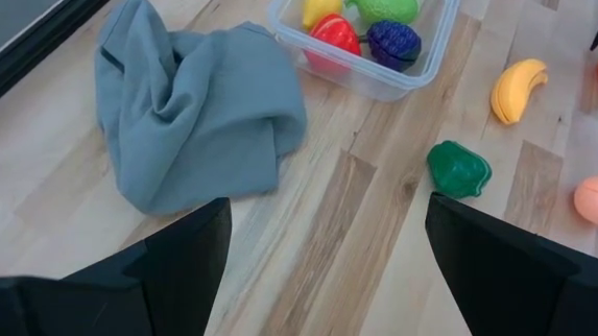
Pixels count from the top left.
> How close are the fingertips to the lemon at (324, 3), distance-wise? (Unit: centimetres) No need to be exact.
31 cm
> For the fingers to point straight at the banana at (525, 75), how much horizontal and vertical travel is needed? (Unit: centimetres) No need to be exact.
right by 24 cm, then up by 1 cm
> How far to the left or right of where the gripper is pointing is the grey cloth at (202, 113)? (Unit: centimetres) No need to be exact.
left by 9 cm
